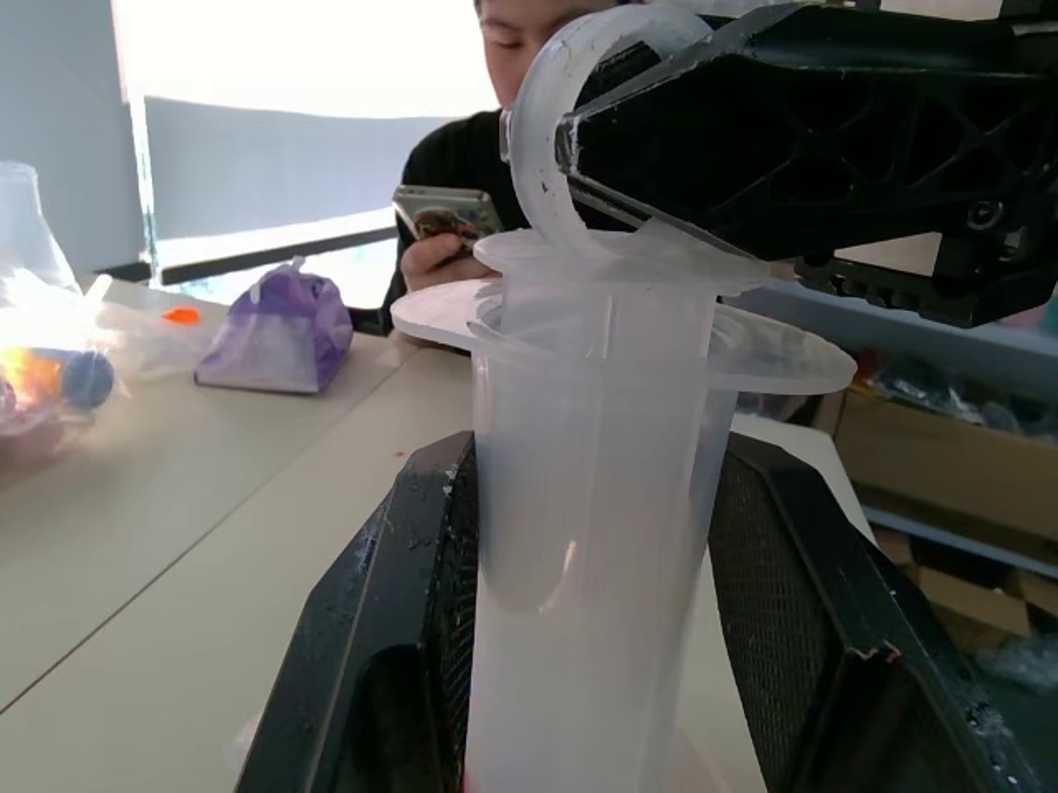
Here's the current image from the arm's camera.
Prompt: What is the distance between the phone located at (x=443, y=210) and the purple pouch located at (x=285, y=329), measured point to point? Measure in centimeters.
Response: 15.6 cm

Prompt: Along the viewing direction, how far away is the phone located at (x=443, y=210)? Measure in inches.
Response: 20.0 in

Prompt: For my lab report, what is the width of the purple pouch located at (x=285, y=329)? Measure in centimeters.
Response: 9.9 cm

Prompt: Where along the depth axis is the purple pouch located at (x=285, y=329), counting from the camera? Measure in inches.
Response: 20.1 in

